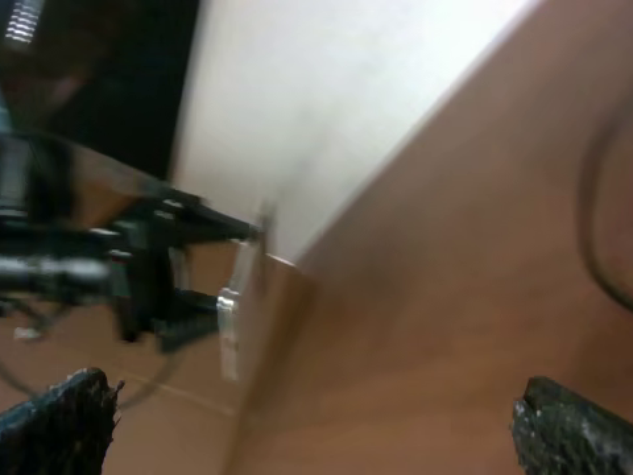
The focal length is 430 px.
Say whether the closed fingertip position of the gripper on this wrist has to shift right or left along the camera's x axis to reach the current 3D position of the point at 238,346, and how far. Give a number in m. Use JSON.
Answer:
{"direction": "left", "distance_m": 0.053}

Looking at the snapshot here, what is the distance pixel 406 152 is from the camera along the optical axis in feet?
2.228

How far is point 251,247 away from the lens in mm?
317

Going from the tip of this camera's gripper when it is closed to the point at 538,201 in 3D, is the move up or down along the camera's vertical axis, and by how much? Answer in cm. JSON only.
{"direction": "up", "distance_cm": 6.4}

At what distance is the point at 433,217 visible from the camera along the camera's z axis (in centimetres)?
50.0

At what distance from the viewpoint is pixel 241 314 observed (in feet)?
0.969

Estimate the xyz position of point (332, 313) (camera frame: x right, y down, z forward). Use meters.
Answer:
(0.026, 0.118, 0.669)

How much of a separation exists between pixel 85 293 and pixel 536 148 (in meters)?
0.388

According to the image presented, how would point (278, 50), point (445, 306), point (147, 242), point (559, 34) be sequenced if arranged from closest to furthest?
point (147, 242) < point (445, 306) < point (559, 34) < point (278, 50)

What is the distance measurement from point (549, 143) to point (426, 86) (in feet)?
1.032

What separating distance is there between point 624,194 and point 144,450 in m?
0.934

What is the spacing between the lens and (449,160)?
20.84 inches

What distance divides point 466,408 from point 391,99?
49.5 centimetres

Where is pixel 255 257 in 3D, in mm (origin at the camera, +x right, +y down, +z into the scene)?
(-46, 15, 326)

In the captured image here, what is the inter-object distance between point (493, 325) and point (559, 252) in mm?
72

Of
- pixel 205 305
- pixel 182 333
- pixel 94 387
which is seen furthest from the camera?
pixel 205 305

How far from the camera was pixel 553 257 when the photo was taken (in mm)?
301

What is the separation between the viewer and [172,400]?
0.924 meters

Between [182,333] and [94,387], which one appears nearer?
[94,387]

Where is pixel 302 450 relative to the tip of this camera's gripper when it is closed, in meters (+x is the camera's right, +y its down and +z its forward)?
(-0.018, 0.235, 0.447)

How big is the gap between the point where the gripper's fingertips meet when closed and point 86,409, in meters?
0.047

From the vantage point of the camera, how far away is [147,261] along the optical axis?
0.309 meters

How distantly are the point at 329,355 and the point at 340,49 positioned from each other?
44.1 centimetres

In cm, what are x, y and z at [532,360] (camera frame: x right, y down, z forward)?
(14.1, 8.1, 27.8)

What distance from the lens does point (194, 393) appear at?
0.945 meters

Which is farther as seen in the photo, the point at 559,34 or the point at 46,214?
the point at 559,34

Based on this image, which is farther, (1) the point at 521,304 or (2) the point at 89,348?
(2) the point at 89,348
